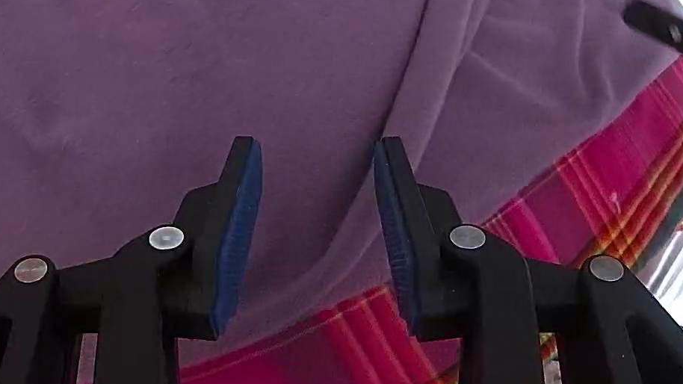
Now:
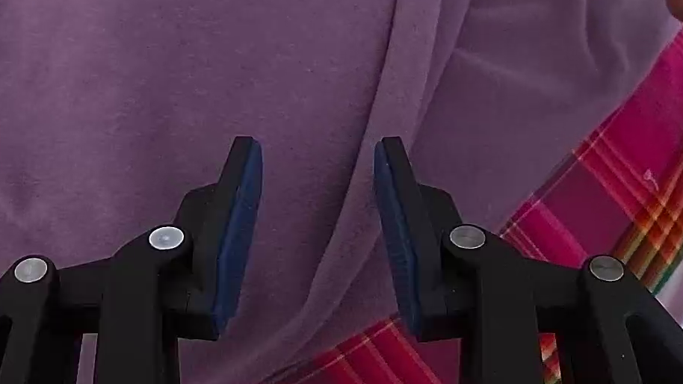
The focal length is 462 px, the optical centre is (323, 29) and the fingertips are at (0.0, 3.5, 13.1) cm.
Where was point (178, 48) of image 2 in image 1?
out of view
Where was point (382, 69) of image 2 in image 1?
[413, 51]
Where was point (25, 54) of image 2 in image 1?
out of view
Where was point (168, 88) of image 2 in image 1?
[217, 30]
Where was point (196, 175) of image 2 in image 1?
[233, 121]
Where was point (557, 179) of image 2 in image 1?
[537, 184]
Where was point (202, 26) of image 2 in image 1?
out of view
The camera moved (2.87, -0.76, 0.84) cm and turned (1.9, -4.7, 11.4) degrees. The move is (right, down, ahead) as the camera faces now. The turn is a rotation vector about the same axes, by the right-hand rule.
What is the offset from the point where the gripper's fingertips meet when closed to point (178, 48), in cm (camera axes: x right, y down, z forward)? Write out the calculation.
In image 1: out of view, so can't triangulate
Depth by eye: about 15.4 cm
Right of the camera: about -5.0 cm
Down from the camera: about 0.6 cm
From the fingertips = (right, down, depth) - fingertips = (-5.0, 0.6, 15.4) - (0.0, 3.5, 13.1) = (-5.0, -2.9, 2.3) cm
Is that point where the fingertips would close? no
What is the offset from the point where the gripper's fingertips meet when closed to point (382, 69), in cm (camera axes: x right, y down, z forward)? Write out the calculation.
In image 1: (413, 51)
Lens distortion: small
Without the rotation = (413, 51) rotated by (-1.9, 4.7, -11.4) degrees = (457, 44)
Parallax in x = 457 - 382 = 75 px
Pixels from centre = 457 - 323 = 134 px
Depth = (focal length * move right - pixels from centre * move ahead) / parallax = (462 * 2.87 - 134 * 0.84) / 75 = (1325.94 - 112.56) / 75 = 1213.38 / 75 = 16.2 cm
Right of the camera = (x - centre x) * depth / focal length = (382 - 323) * 16.2 / 462 = 2.1 cm
Down from the camera = (y - centre y) * depth / focal length = (69 - 29) * 16.2 / 462 = 1.4 cm
From the fingertips = (right, down, depth) - fingertips = (2.1, 1.4, 16.2) - (0.0, 3.5, 13.1) = (2.1, -2.1, 3.1) cm
Is that point where the fingertips would close? no
